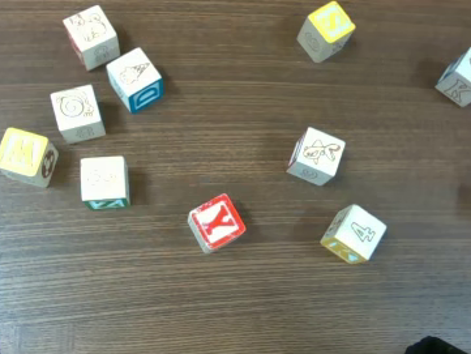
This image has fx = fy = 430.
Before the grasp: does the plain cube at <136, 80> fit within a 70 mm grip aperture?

Yes.

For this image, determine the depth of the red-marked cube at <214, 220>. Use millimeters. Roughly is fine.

291

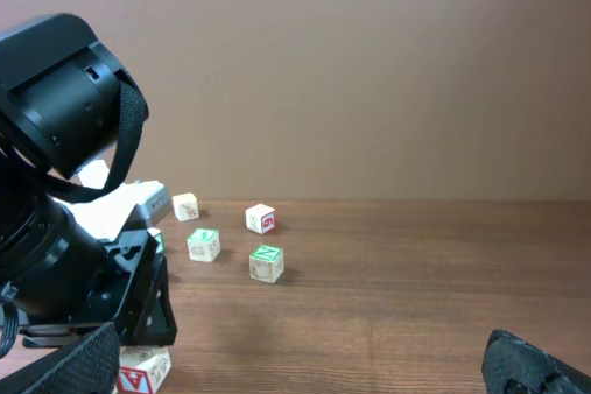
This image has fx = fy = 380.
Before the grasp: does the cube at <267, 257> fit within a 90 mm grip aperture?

Yes.

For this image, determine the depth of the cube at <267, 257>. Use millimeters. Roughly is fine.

424

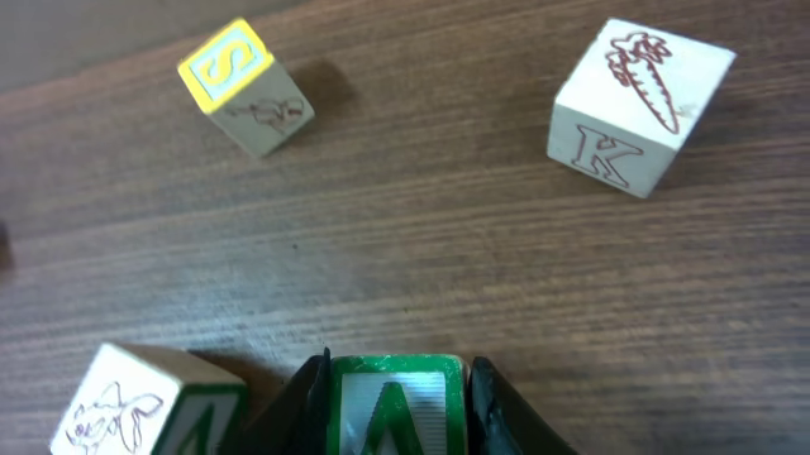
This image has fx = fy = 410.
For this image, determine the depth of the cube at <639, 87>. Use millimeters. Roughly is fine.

98

